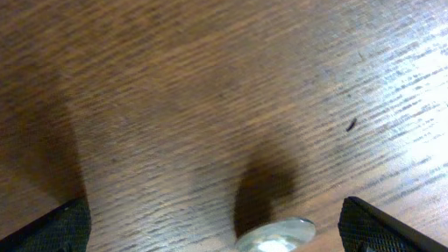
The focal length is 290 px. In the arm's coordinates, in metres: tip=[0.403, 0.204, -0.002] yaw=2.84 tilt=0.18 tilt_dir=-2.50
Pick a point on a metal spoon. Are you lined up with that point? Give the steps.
Metal spoon: at (277, 238)
Going straight down, the gripper lands at: (211, 200)
Offset right in the picture ≈ 0.024 m
Offset up in the picture ≈ -0.016 m
Picture right, in the arm's axes = (cos(yaw), sin(yaw)) = (cos(2.84), sin(2.84)) = (-0.955, 0.297)
Picture up, in the arm's axes = (-sin(yaw), cos(yaw)) = (-0.297, -0.955)
Move = offset right × picture right + offset up × picture up = 0.024 × (-0.955, 0.297) + (-0.016) × (-0.297, -0.955) = (-0.018, 0.022) m
Target = tip + move = (0.403, 0.204) + (-0.018, 0.022) = (0.385, 0.226) m
Distance to move = √((-0.018)² + 0.022²) = 0.028 m
Lined up (within 0.02 m)? 0.028 ≥ 0.02, so no
